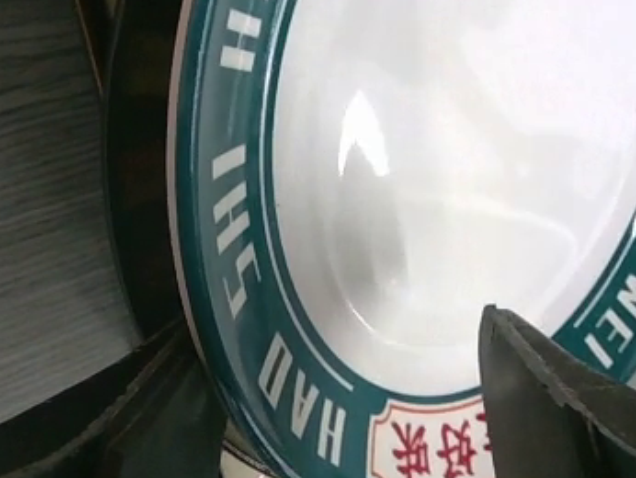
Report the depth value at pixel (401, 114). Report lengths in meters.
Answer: 0.164 meters
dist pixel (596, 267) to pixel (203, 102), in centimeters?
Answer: 15.9 centimeters
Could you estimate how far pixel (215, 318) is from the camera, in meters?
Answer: 0.113 meters
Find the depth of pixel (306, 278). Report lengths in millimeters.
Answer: 150 millimeters
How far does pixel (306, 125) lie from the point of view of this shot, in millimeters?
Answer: 144 millimeters
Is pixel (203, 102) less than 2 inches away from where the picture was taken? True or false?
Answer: False
